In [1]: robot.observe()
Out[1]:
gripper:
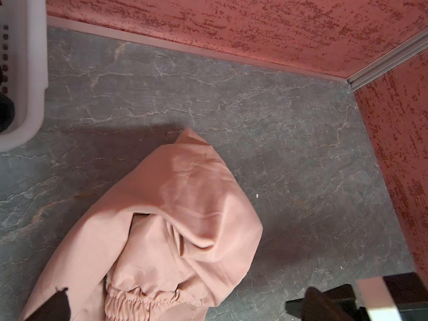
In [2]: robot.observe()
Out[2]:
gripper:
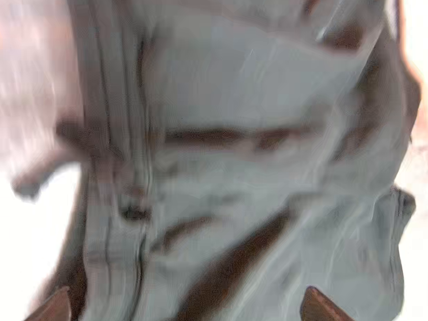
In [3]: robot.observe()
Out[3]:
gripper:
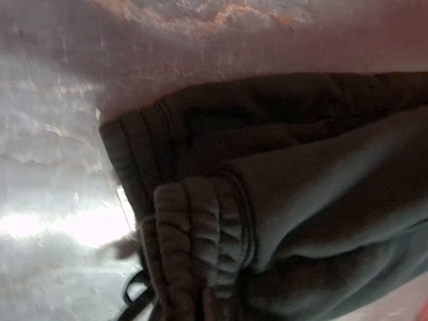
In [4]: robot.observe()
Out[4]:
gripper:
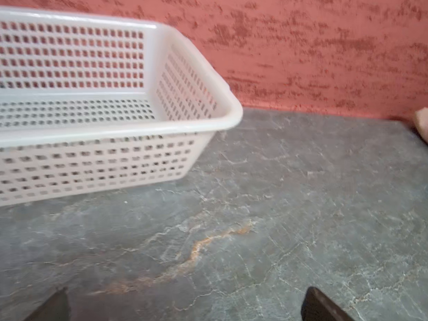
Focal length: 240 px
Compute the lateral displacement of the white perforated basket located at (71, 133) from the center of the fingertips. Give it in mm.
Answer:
76 millimetres left
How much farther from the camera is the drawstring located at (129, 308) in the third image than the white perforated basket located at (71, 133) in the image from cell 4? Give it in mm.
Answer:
27 millimetres
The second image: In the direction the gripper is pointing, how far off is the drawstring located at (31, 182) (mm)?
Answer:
90 millimetres
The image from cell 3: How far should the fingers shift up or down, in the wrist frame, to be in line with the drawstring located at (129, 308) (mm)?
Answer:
88 millimetres down
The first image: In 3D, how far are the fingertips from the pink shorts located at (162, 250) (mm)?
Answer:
137 millimetres
